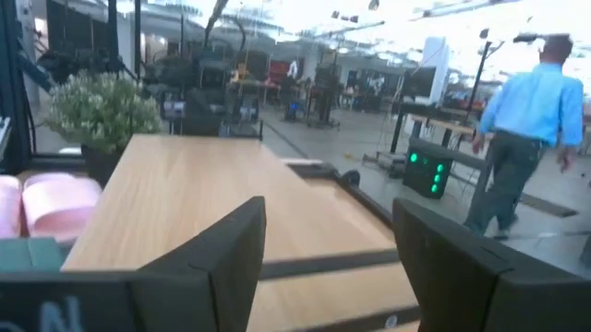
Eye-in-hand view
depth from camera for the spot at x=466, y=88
Approximately 141.9 in.

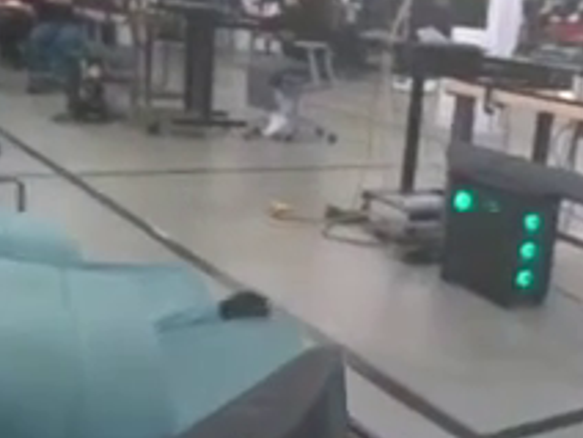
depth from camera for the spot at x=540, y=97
Approximately 131.3 in.

